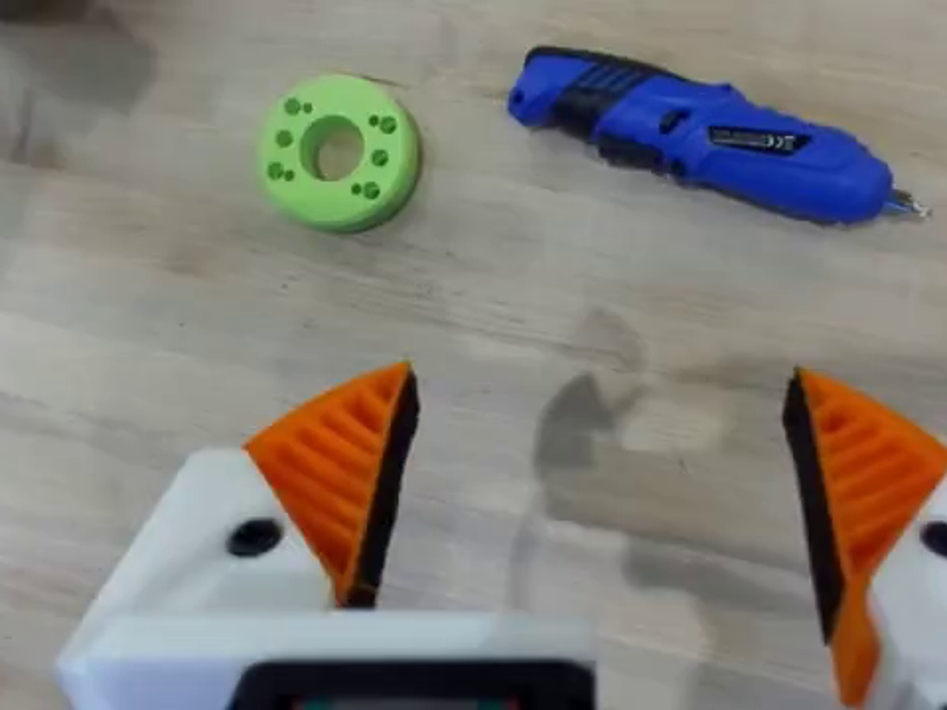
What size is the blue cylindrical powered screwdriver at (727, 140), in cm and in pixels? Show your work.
True span ~ 21.9 cm
Edges: (520, 79), (911, 196)
Span in the image = sqrt((911 - 520)**2 + (196 - 79)**2) = 408 px
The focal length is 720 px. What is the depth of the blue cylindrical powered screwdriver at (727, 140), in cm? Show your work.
Distance = focal length * true span / span in the image = 720 * 21.9 / 408 = 38.6 cm
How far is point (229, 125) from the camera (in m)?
0.434
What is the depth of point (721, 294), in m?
0.399
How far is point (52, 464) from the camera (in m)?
0.430
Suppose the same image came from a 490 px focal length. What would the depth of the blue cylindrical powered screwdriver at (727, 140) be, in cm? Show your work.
Distance = focal length * true span / span in the image = 490 * 21.9 / 408 = 26.3 cm
